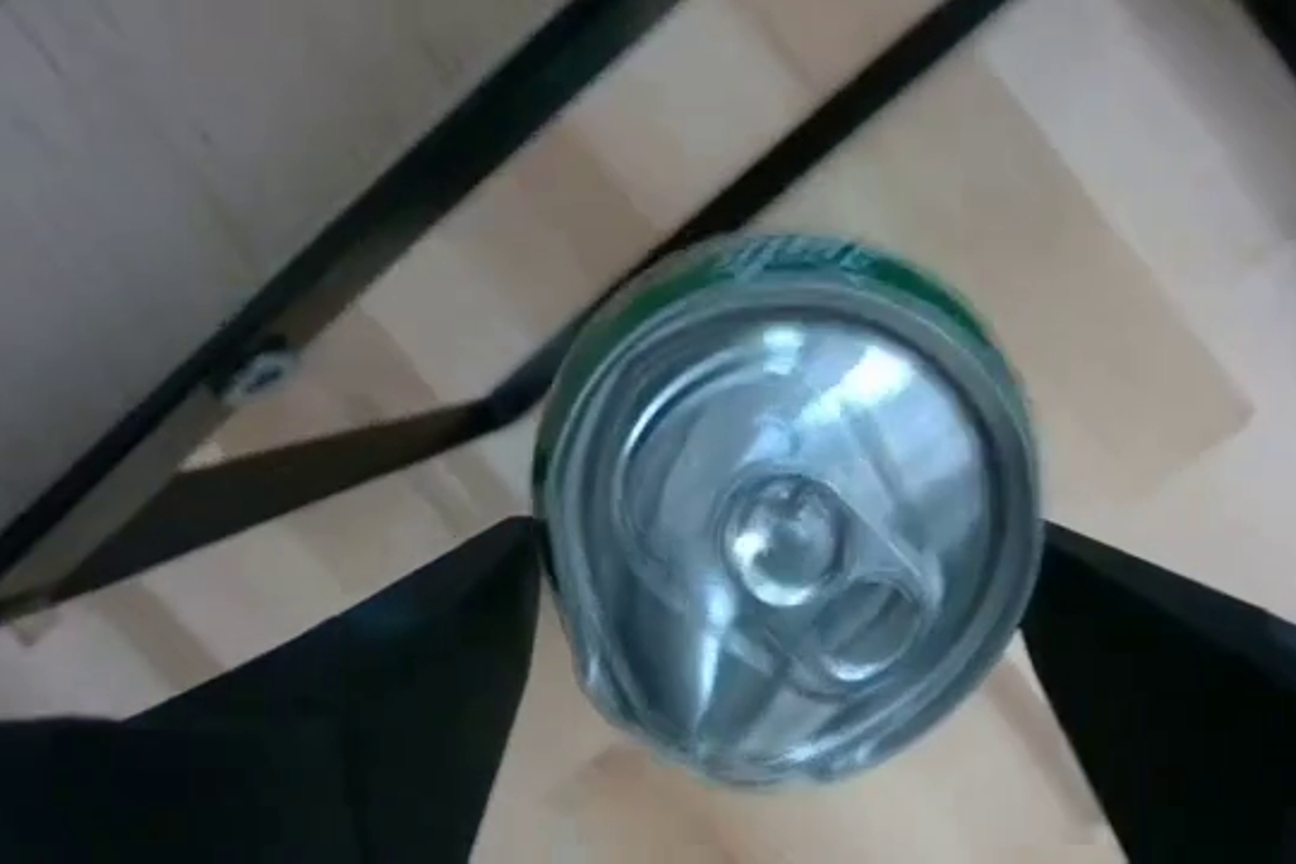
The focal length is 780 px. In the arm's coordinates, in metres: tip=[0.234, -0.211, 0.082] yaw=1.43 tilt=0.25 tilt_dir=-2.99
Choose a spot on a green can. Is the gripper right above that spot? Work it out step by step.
Green can: at (786, 543)
Going straight down, the gripper lands at: (799, 561)
Gap right in the image ~ -0.002 m
Gap up in the image ~ 0.007 m
Image right, in the arm's axes = (cos(yaw), sin(yaw)) = (cos(1.43), sin(1.43)) = (0.140, 0.990)
Image up, in the arm's axes = (-sin(yaw), cos(yaw)) = (-0.990, 0.140)
Move = gap right * image right + gap up * image up = -0.002 * (0.140, 0.990) + 0.007 * (-0.990, 0.140) = (-0.007, -0.001) m
New position = tip + move = (0.234, -0.211) + (-0.007, -0.001) = (0.227, -0.212) m
Length of the move = sqrt((-0.007)**2 + (-0.001)**2) = 0.007 m
Lined up (within 0.02 m)? 0.007 < 0.02, so yes
